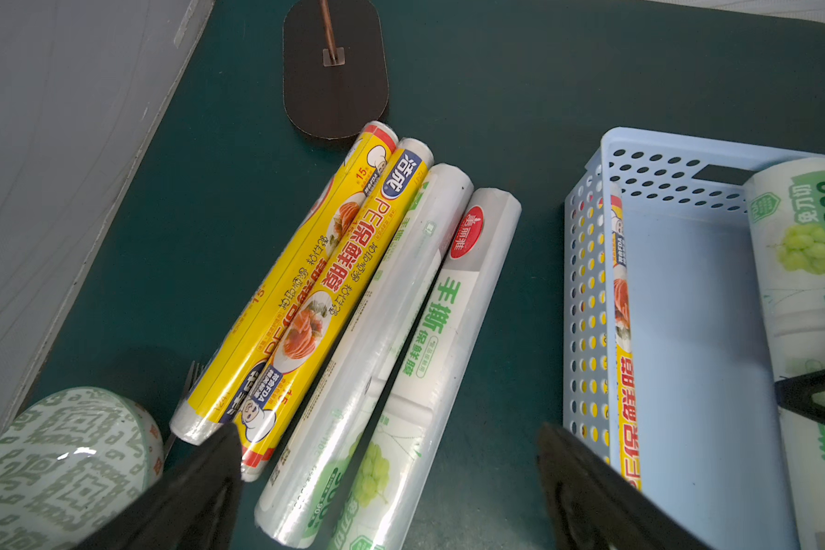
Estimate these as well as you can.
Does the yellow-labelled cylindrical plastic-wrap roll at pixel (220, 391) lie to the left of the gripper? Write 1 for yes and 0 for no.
1

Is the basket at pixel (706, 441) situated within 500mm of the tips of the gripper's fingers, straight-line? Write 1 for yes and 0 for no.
1

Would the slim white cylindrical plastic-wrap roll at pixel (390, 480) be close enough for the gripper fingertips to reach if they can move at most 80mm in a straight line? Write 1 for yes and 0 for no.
0

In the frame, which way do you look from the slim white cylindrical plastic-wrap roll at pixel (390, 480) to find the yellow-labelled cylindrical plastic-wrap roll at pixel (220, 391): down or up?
up

